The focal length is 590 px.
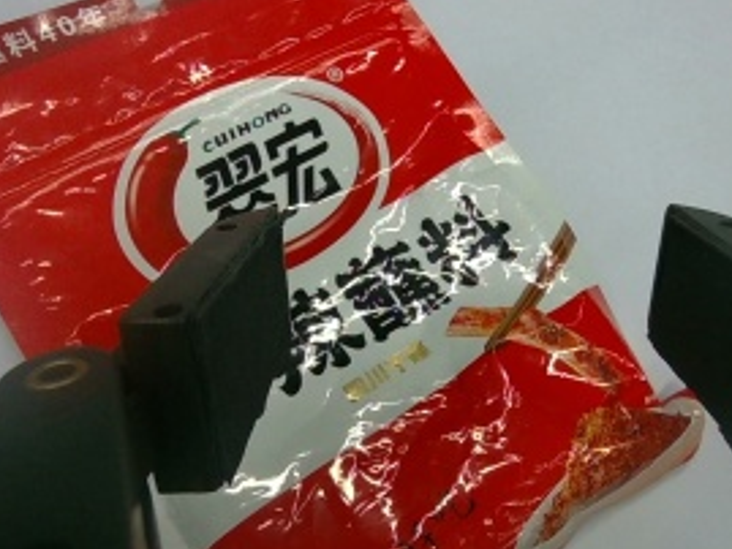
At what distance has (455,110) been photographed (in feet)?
0.650

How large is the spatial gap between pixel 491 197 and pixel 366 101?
5.2cm

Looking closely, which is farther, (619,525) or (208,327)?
(619,525)

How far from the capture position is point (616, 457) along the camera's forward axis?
146mm

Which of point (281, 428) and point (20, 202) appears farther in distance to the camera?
point (20, 202)

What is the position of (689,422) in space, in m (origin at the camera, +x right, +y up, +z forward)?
(0.091, -0.042, 0.156)

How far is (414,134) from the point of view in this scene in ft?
0.636

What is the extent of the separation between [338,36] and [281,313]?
0.125 meters

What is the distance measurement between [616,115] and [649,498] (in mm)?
131

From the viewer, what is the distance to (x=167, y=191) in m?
0.182

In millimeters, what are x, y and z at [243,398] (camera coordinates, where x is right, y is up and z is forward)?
(-18, -18, 90)

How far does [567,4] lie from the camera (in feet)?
0.721

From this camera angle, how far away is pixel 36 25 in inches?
7.17

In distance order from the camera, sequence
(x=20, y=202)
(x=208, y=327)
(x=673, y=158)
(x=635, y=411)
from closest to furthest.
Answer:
1. (x=208, y=327)
2. (x=635, y=411)
3. (x=20, y=202)
4. (x=673, y=158)

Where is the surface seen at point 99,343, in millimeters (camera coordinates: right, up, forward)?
(-72, -19, 169)

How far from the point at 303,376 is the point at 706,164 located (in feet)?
0.525

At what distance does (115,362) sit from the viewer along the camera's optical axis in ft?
0.260

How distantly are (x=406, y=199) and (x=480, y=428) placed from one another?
0.075 m

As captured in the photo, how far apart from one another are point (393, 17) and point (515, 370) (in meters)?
0.129

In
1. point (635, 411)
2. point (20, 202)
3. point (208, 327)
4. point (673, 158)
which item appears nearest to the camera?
point (208, 327)

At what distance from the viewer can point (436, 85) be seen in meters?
0.200

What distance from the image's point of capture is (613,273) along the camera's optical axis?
0.186 m

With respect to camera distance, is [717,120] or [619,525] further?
[717,120]
